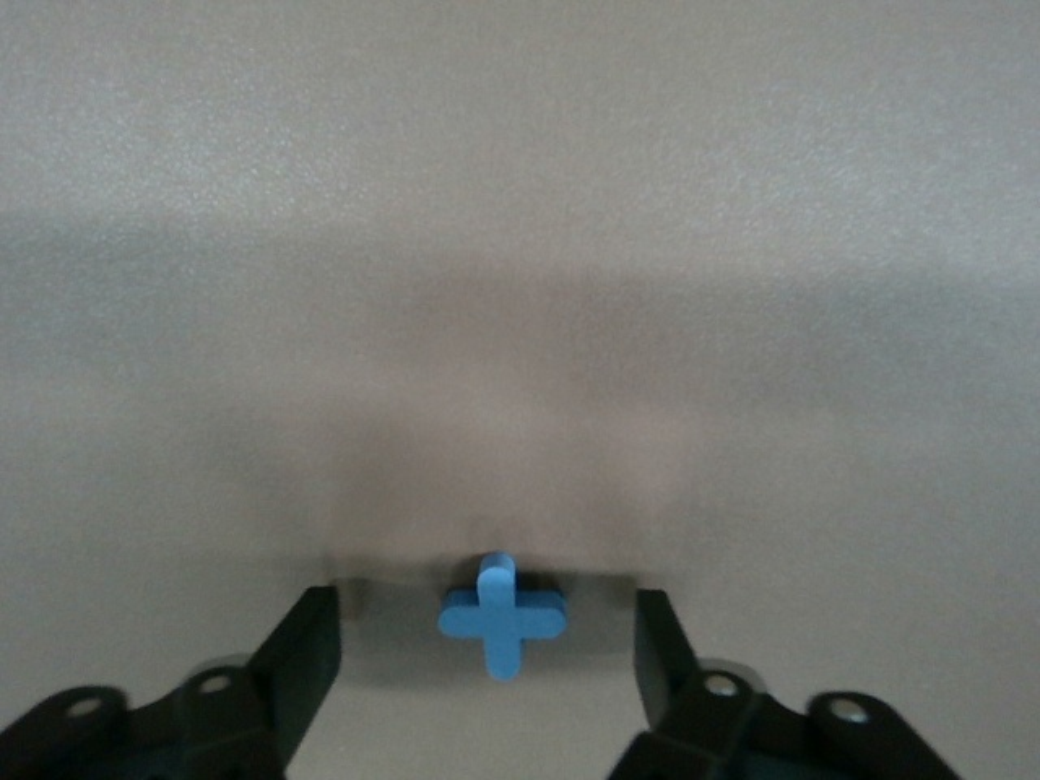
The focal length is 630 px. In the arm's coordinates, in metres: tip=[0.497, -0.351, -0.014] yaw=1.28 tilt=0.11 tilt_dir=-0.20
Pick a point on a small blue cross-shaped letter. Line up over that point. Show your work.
Small blue cross-shaped letter: pixel (496, 613)
Spot straight below the gripper: (485, 635)
Error right in the image ≈ 0.004 m
Error up in the image ≈ 0.016 m
Image right, in the arm's axes = (cos(yaw), sin(yaw)) = (cos(1.28), sin(1.28)) = (0.287, 0.958)
Image up, in the arm's axes = (-sin(yaw), cos(yaw)) = (-0.958, 0.287)
Move = error right · image right + error up · image up = 0.004 · (0.287, 0.958) + 0.016 · (-0.958, 0.287) = (-0.014, 0.008) m
Goal = tip + move = (0.497, -0.351) + (-0.014, 0.008) = (0.483, -0.343) m
Distance to move = √((-0.014)² + 0.008²) = 0.016 m
Already lined up (within 0.02 m)? 0.016 < 0.02, so yes
